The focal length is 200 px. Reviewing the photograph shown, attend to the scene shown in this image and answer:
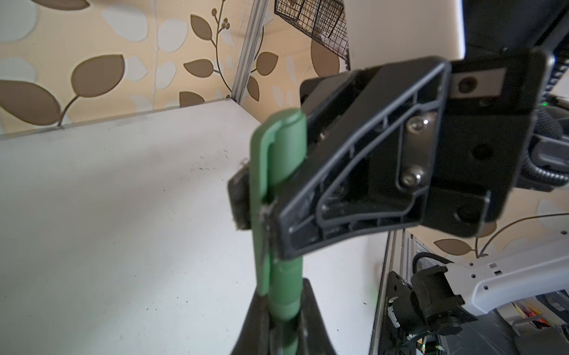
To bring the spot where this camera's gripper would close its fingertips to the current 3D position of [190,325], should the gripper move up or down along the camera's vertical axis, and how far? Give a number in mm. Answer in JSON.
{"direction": "down", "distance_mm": 145}

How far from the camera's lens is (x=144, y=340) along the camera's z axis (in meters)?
0.252

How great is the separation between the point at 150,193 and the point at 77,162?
135 mm

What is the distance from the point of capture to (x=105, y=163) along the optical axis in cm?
38.6

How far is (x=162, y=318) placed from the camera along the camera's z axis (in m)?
0.273

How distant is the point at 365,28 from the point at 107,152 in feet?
1.653

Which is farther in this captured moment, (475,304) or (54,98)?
(54,98)

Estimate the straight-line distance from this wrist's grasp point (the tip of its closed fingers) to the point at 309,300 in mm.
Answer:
21

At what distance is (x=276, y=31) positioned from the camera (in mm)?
656

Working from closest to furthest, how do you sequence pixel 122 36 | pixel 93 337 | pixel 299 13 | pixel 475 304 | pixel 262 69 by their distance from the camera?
pixel 93 337, pixel 475 304, pixel 122 36, pixel 299 13, pixel 262 69

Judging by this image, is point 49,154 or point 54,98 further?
point 54,98

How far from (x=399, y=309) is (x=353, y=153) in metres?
0.475

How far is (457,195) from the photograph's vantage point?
8.2cm

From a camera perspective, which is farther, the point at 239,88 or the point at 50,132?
the point at 239,88

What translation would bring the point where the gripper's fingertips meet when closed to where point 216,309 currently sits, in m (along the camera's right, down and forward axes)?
(-0.104, 0.140, 0.210)

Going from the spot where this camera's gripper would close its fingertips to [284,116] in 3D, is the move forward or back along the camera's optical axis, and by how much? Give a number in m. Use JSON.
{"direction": "back", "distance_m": 0.040}

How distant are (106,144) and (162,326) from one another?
1.175 ft

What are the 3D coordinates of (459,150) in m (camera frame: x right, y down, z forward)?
(0.072, -0.010, 0.081)

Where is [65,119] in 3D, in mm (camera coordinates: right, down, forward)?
(-461, -113, 416)

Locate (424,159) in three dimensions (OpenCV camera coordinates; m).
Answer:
(0.056, -0.007, 0.079)

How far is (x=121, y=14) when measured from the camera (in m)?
0.391

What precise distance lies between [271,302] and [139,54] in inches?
23.30

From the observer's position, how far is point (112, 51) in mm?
414

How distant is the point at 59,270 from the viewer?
0.859 ft

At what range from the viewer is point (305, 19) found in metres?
0.515

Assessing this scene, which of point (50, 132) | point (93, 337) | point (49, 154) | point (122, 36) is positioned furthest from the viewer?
point (122, 36)

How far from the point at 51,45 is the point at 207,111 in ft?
1.109
